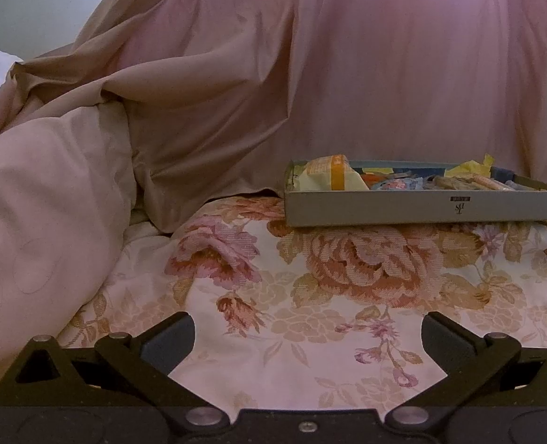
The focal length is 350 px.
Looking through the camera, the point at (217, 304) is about 31.2 centimetres away.
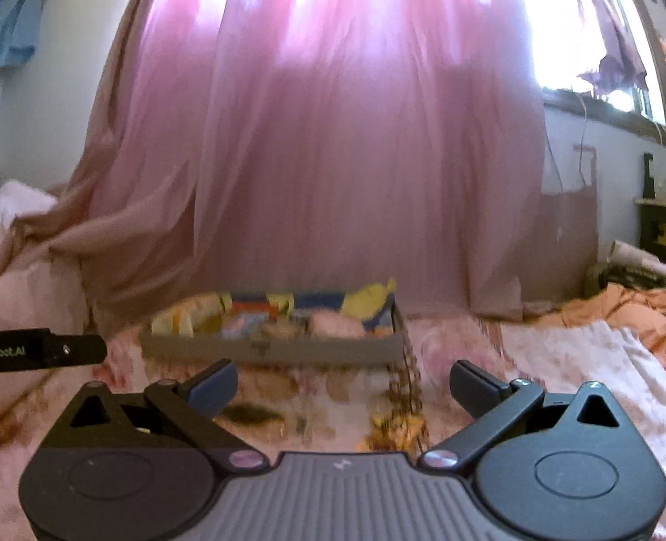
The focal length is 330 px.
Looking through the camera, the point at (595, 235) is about 72.8 centimetres away.
